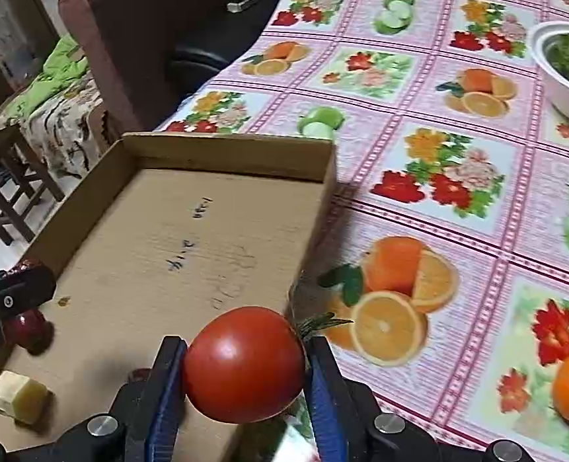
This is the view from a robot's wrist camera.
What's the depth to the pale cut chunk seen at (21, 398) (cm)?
19.4cm.
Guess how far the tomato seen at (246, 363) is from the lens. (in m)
0.100m.
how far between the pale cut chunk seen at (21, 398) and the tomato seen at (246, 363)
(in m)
0.188m.
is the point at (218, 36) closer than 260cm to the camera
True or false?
True.
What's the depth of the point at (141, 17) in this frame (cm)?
119.2cm.
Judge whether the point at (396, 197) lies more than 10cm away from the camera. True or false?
True.
